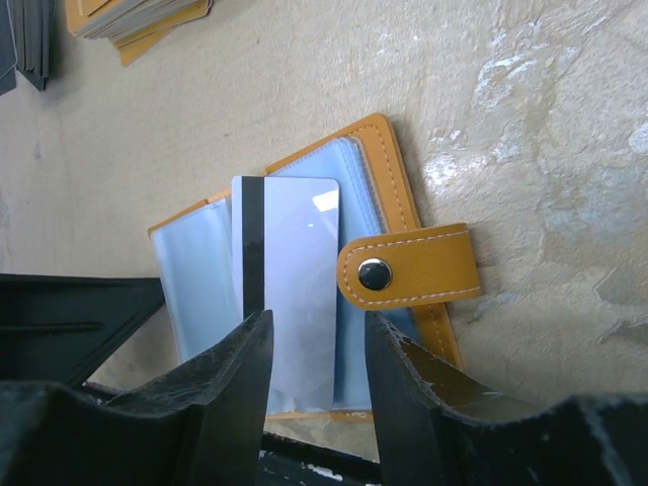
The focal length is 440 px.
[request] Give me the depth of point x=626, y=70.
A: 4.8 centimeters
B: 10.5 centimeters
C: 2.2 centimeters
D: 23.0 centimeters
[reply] B
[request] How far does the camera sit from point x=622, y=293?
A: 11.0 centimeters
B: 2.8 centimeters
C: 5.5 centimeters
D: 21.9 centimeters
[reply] A
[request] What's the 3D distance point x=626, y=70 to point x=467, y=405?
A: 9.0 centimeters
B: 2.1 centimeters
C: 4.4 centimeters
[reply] A
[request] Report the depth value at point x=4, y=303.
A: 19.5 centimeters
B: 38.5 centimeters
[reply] A
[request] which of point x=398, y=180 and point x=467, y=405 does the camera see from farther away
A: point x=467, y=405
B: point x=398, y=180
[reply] B
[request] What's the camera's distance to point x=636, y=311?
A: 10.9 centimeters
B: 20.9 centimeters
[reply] A
